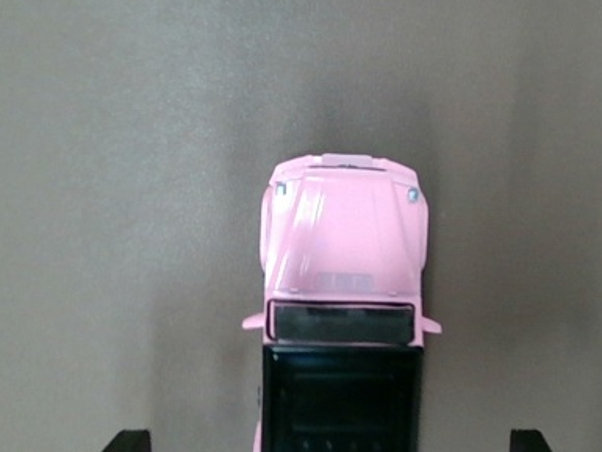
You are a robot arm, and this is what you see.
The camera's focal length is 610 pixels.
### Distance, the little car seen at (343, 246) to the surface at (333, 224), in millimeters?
7 millimeters

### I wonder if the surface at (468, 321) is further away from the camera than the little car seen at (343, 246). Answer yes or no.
Yes

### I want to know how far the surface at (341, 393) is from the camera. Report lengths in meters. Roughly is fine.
0.16 meters

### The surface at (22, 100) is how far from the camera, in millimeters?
205 millimeters

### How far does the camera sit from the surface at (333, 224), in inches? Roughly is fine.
7 inches

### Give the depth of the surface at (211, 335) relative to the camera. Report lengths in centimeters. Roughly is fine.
21 centimeters

